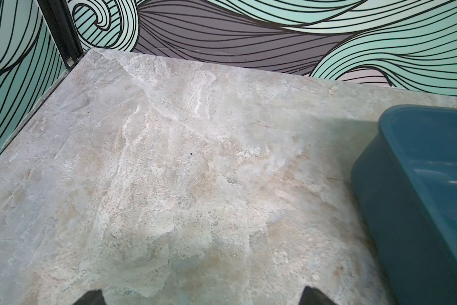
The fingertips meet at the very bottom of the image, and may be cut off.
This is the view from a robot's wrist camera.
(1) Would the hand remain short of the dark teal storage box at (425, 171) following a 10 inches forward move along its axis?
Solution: no
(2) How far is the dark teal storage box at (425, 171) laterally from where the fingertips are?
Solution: right 25.4 centimetres
